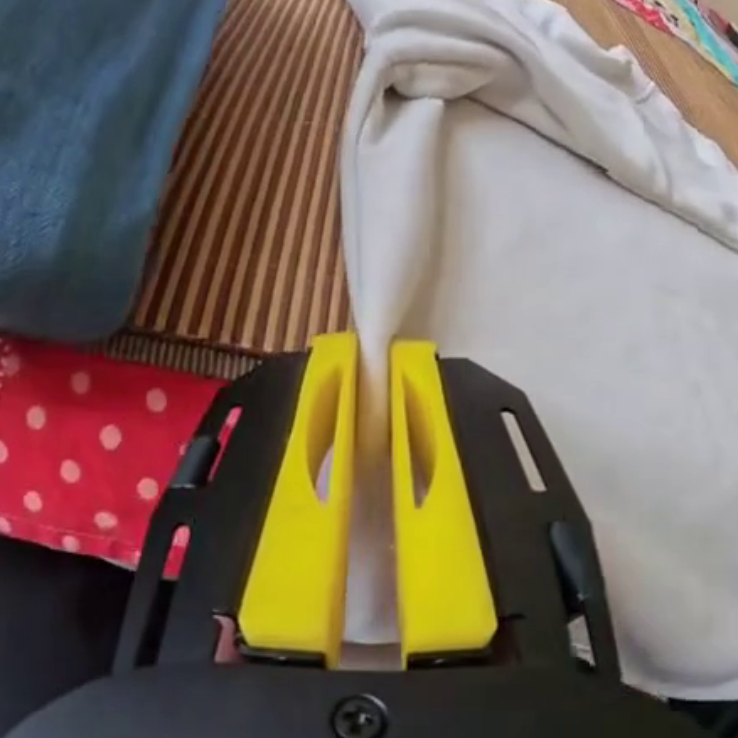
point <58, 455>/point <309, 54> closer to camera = Point <58, 455>.
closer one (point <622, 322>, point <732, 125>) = Point <622, 322>.
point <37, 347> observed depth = 164 mm.
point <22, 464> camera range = 158 mm.
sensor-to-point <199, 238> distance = 195 mm.
